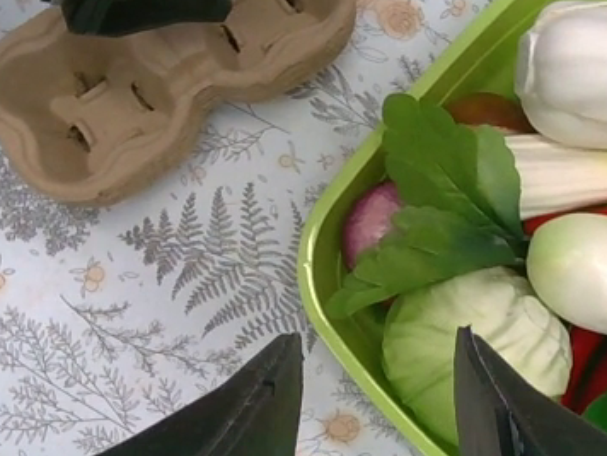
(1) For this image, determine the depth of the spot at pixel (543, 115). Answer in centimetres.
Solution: Approx. 31.7 centimetres
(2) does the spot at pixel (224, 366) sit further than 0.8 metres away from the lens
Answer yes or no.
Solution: No
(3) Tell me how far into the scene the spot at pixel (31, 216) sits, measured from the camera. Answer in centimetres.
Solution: Approx. 44.7 centimetres
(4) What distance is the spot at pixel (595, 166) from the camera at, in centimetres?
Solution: Approx. 32.9 centimetres
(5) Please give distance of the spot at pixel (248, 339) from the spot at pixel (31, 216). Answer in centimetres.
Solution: Approx. 15.8 centimetres
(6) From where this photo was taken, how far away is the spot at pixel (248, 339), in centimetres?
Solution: Approx. 42.7 centimetres
